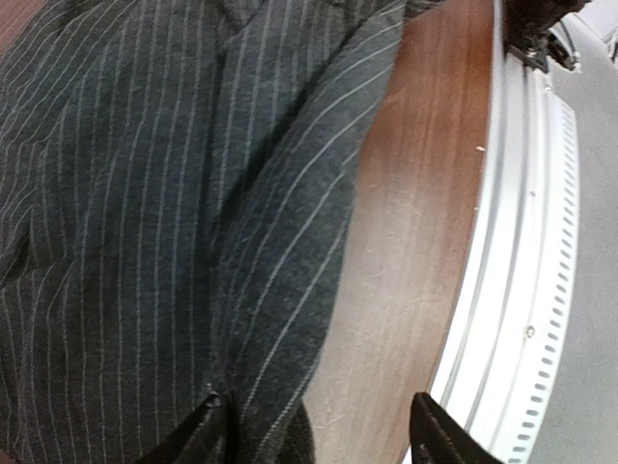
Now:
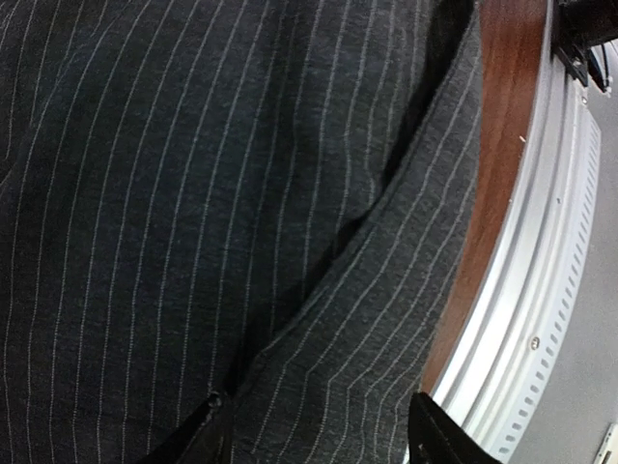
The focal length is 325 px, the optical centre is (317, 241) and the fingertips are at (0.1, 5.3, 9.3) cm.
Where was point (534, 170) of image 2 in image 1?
[499, 171]
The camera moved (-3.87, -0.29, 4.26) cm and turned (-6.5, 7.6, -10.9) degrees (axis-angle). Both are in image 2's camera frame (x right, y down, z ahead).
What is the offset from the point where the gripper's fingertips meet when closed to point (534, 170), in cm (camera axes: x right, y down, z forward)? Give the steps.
Same point in image 1: (499, 171)
Lens distortion: too large to triangulate
Estimated depth ~ 21.3 cm
Right of the camera ~ 17.1 cm
Down from the camera ~ -5.6 cm
From the fingertips = (right, down, depth) - fingertips = (17.1, -5.6, 21.3) - (0.1, 5.3, 9.3) = (17.0, -10.9, 12.0) cm
Between the fingers? no
